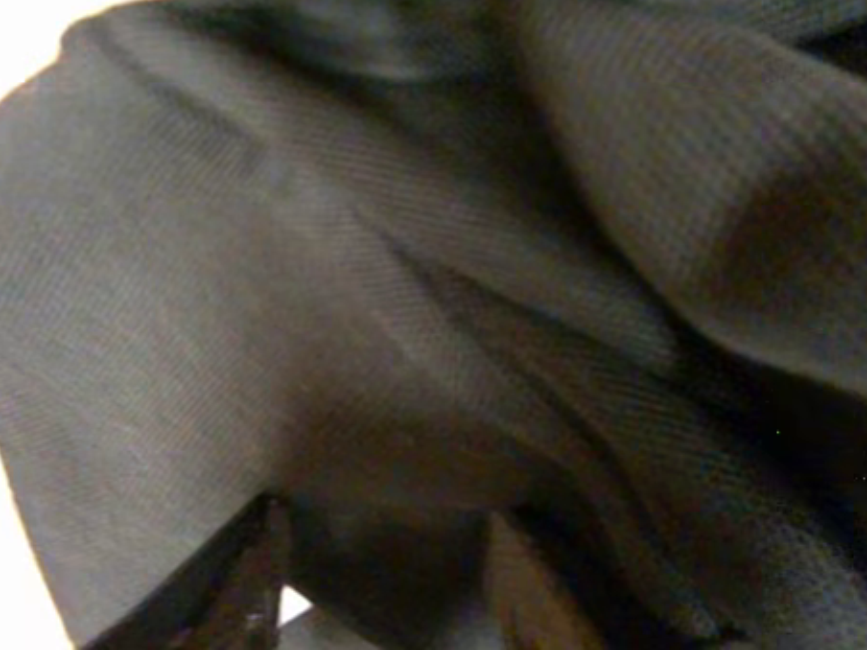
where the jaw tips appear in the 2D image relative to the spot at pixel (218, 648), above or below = above
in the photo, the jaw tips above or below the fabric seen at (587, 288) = below
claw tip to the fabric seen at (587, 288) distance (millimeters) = 48
